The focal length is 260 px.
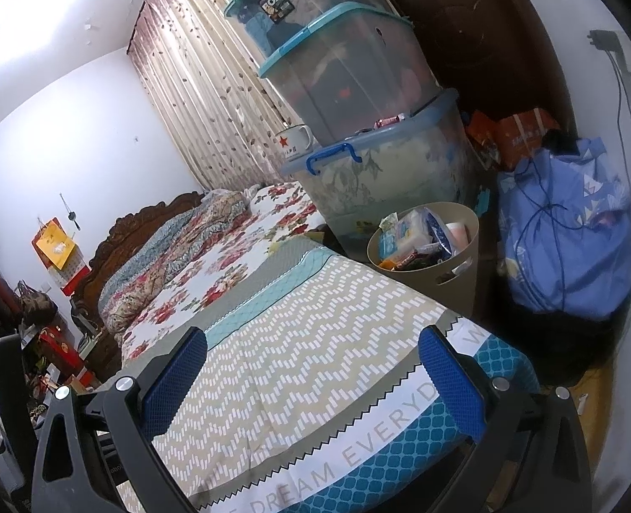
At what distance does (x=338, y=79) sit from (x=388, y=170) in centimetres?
26.1

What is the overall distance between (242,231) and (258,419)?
1348 mm

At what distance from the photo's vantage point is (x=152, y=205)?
2217mm

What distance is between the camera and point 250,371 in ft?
1.12

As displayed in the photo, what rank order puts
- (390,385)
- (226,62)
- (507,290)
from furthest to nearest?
(226,62), (507,290), (390,385)

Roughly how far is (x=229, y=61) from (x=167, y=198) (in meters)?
1.59

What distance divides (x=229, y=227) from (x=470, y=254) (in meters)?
1.54

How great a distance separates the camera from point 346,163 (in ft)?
1.97

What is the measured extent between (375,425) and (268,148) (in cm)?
177.9

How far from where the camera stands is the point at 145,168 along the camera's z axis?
2.14 meters

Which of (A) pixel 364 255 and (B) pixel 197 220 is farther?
(B) pixel 197 220

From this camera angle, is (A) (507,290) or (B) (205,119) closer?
(A) (507,290)

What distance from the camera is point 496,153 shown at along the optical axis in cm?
87.4

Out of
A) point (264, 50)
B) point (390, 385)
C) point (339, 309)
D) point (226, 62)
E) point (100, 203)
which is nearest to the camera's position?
point (390, 385)

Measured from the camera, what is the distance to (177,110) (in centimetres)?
192.9

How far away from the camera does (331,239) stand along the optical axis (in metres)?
0.89

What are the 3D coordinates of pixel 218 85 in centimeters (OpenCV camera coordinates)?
(-69.0, -122.9, 146.5)

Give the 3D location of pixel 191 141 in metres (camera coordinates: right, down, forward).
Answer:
(-1.193, -1.119, 2.120)

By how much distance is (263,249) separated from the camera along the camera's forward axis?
0.98 meters

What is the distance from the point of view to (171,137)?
2.27m

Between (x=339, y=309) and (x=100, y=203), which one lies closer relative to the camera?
(x=339, y=309)

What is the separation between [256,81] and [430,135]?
4.226 ft

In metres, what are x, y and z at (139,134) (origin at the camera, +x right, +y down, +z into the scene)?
(-1.847, -1.292, 2.040)
